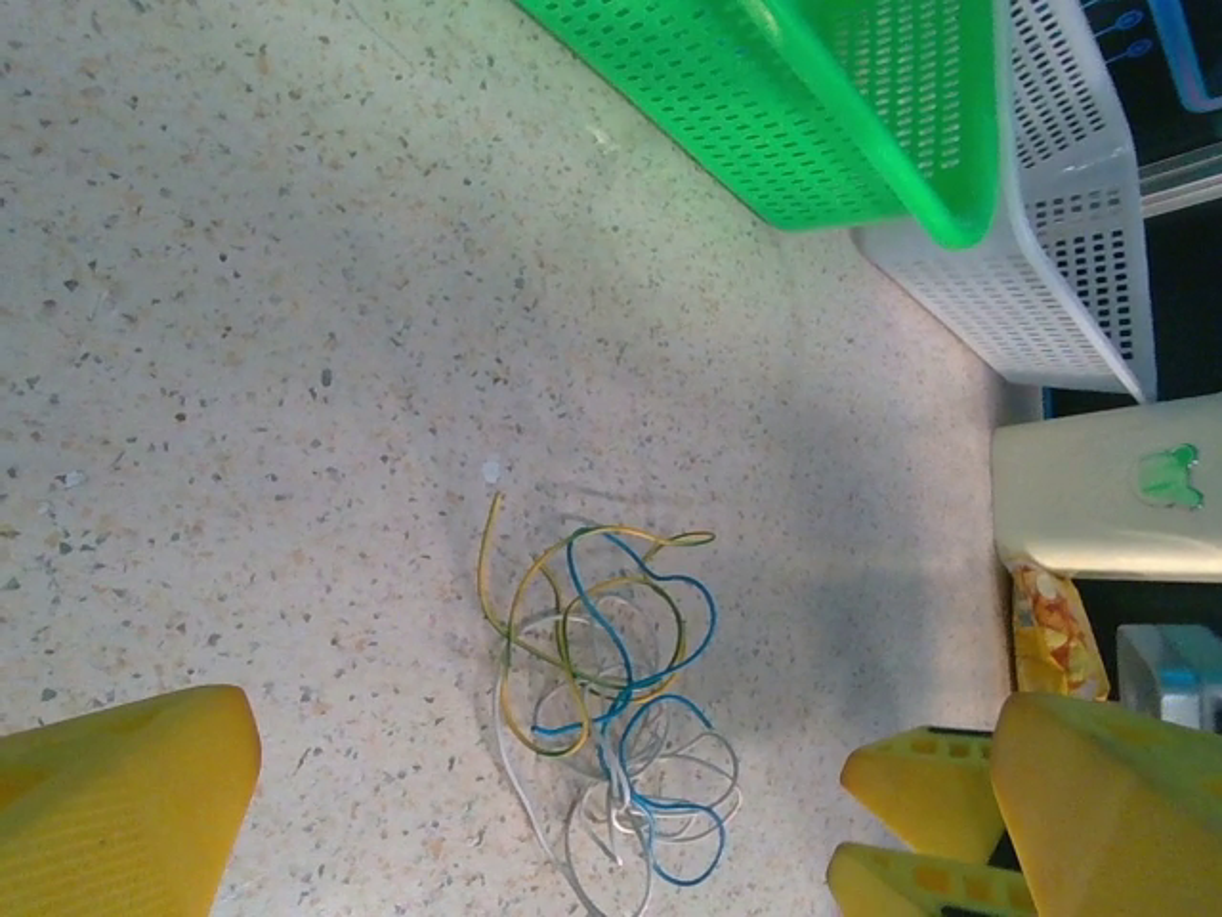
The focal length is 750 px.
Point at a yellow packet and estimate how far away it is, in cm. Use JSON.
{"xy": [1058, 660], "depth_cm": 55.2}
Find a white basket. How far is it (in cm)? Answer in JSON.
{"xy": [1051, 297], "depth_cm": 42.5}
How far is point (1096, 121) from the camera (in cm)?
62.3
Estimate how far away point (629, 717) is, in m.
0.287
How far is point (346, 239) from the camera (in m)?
0.226
